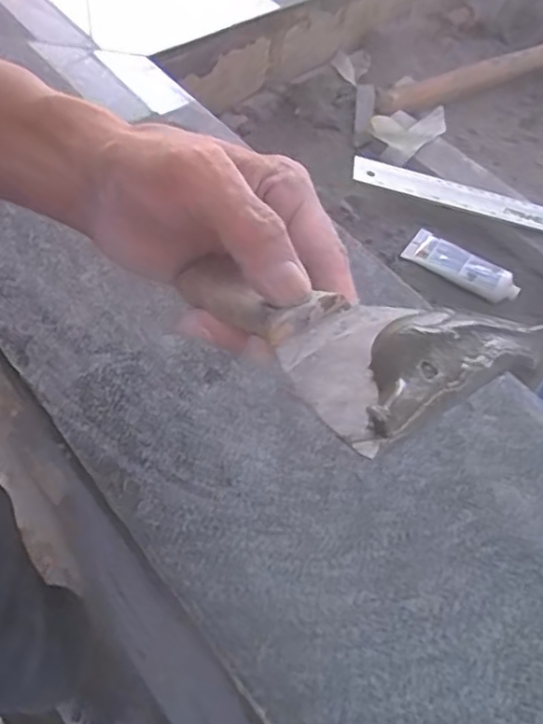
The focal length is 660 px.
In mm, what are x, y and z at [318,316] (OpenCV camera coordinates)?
(17, -17, 246)

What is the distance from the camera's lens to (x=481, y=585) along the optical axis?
32.2 cm

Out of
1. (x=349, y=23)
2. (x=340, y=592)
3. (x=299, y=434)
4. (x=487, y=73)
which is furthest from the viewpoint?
(x=349, y=23)

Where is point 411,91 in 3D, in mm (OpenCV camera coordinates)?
(147, -283, 669)

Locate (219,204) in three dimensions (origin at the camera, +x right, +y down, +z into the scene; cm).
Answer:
(-1.9, -5.8, 23.9)

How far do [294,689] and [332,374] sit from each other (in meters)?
0.155

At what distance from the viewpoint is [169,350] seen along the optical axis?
0.373m

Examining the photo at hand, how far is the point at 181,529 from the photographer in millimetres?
321

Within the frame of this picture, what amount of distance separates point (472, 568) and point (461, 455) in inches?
2.33

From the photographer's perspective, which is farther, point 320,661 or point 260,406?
point 260,406

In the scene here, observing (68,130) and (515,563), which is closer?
(68,130)

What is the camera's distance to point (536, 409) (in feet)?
1.251

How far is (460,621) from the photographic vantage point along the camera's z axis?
31.2 centimetres

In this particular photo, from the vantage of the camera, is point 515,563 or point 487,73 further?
point 487,73

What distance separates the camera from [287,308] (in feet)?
0.797

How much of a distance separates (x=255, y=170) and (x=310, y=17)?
487mm

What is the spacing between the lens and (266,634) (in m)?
0.301

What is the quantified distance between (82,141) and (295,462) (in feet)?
0.618

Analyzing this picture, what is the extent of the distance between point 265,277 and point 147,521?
144mm

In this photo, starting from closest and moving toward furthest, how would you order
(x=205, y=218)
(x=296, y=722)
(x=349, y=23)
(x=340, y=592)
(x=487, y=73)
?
(x=205, y=218)
(x=296, y=722)
(x=340, y=592)
(x=487, y=73)
(x=349, y=23)

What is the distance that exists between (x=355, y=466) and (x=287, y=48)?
1.743 feet

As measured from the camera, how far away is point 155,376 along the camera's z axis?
1.193 feet

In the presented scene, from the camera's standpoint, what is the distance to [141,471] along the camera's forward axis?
334 millimetres
